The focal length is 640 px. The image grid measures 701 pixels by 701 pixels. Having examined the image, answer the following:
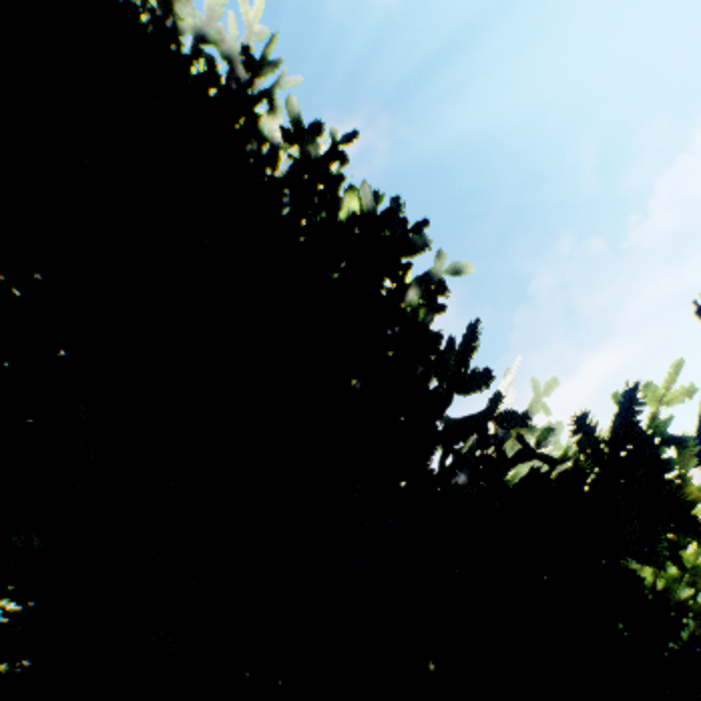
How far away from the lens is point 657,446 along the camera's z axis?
309 cm

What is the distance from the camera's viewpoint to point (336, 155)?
4881 millimetres

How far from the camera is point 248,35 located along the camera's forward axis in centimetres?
660

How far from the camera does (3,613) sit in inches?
334

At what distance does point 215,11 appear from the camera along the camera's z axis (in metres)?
6.48

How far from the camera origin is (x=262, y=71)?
5.43m

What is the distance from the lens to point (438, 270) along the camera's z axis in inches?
189
